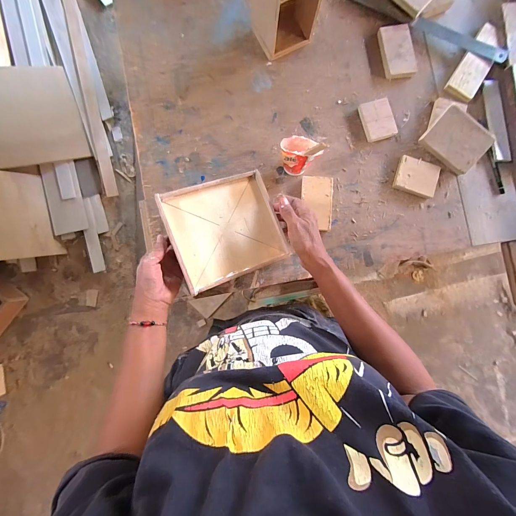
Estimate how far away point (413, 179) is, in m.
0.478
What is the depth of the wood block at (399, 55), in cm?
49.8
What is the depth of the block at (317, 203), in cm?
47.1
